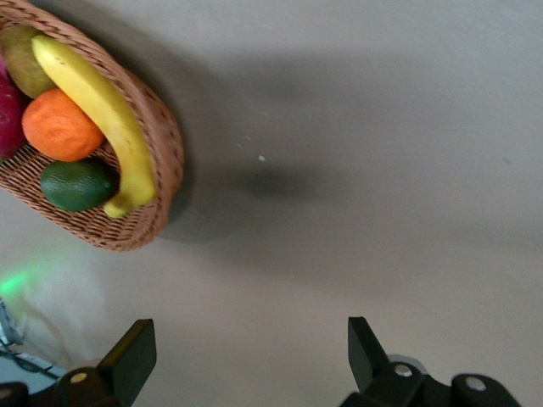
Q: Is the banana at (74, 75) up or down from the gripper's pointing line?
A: up
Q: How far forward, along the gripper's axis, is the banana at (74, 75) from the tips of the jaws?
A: 16.6cm
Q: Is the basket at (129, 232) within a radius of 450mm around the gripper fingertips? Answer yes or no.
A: yes
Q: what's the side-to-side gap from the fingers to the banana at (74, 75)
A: 17.7cm to the left
